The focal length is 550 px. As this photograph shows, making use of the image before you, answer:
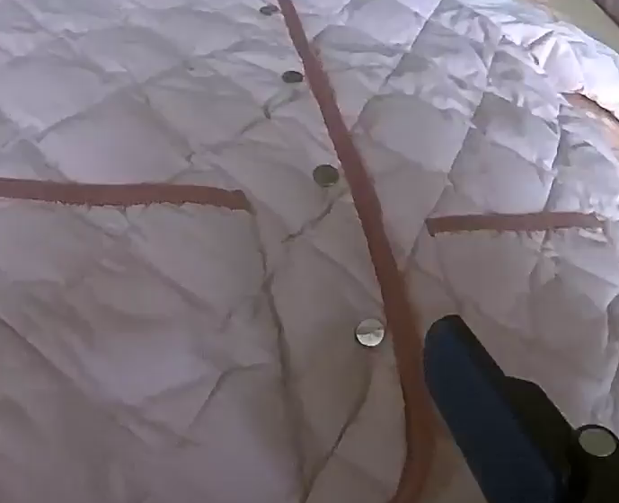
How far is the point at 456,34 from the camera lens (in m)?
0.482

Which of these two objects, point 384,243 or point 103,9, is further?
point 103,9

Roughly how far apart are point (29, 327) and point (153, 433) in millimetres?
68

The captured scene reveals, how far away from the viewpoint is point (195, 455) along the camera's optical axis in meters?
0.206

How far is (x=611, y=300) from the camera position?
31.3 cm

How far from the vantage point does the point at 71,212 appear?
241 mm

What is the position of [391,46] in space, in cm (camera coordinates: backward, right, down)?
(-44.5, 7.4, -17.0)

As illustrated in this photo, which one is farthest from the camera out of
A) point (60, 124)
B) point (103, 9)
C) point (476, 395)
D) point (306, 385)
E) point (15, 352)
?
point (103, 9)

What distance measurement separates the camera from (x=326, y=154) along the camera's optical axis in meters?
0.330

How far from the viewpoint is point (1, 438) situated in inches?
7.04

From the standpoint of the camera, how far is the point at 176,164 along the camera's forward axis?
28.4 cm

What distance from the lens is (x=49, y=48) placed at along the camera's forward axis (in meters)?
0.316

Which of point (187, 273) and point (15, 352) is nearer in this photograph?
point (15, 352)

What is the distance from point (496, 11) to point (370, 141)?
295 mm

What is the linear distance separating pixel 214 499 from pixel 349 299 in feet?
0.379

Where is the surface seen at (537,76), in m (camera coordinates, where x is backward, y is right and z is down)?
(-0.453, 0.212, -0.146)

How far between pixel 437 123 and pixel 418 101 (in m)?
0.026

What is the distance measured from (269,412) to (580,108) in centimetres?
47.9

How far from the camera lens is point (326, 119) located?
352 millimetres

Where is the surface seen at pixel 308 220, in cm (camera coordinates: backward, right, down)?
(-29.1, 0.0, -1.6)

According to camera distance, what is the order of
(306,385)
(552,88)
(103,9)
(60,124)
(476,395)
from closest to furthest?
(476,395)
(306,385)
(60,124)
(103,9)
(552,88)

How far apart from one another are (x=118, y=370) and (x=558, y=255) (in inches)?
10.35

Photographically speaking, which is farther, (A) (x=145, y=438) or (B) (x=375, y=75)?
(B) (x=375, y=75)
